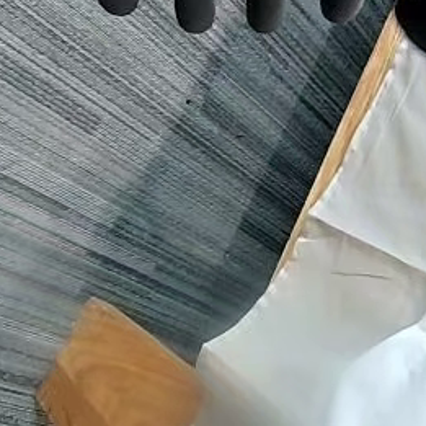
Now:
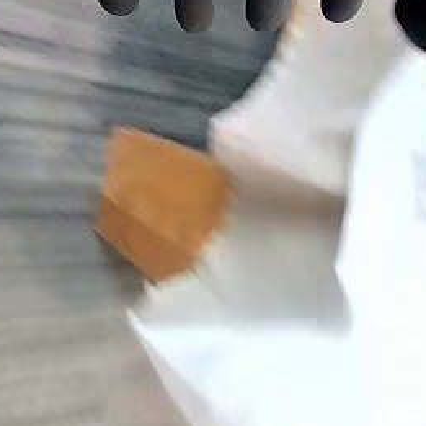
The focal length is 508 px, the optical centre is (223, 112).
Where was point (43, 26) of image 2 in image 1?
[65, 193]
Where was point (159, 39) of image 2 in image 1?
[155, 225]
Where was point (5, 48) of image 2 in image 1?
[27, 205]
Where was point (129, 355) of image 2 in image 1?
out of view
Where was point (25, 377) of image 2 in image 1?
out of view
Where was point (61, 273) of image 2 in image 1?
out of view
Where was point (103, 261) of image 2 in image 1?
out of view
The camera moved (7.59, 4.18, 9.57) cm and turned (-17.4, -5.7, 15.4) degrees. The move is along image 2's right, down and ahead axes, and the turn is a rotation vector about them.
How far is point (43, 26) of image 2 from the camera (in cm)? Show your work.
In image 1: (65, 193)
Lens distortion: small
Without the rotation = (65, 193) rotated by (17.4, 5.7, -15.4) degrees = (126, 70)
Shift in x = 126 - 43 = 83 px
Pixels from centre = 126 - 223 = -97 px
Depth = (focal length × move right - pixels from centre × move ahead) / shift = (508 × 7.59 - (-97) × 9.57) / 83 = (3855.72 - (-928.29)) / 83 = 4784.01 / 83 = 57.6 cm
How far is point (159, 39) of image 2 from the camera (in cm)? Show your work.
In image 1: (155, 225)
Lens distortion: small
Without the rotation = (155, 225) rotated by (17.4, 5.7, -15.4) degrees = (218, 77)
Shift in x = 218 - 159 = 59 px
Pixels from centre = 218 - 223 = -5 px
Depth = (focal length × move right - pixels from centre × move ahead) / shift = (508 × 7.59 - (-5) × 9.57) / 59 = (3855.72 - (-47.85)) / 59 = 3903.57 / 59 = 66.2 cm
